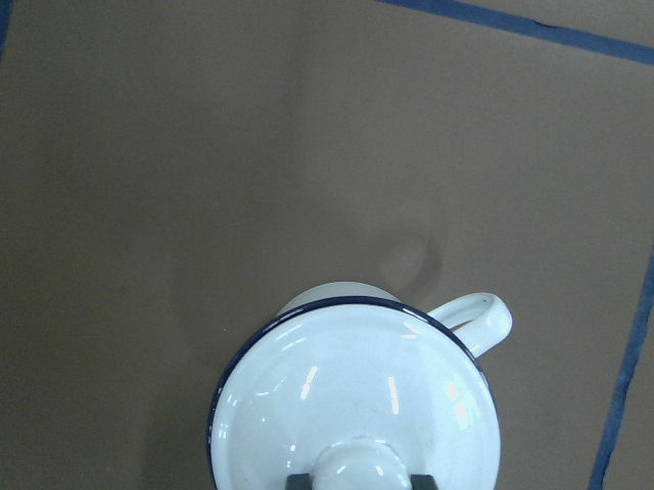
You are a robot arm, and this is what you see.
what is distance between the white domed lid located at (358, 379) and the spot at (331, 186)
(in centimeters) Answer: 13.8
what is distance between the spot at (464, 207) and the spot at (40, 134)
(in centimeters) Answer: 24.4
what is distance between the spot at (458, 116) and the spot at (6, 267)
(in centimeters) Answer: 27.2
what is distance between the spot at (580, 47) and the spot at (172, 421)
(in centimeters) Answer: 31.8
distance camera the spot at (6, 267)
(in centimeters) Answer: 27.2
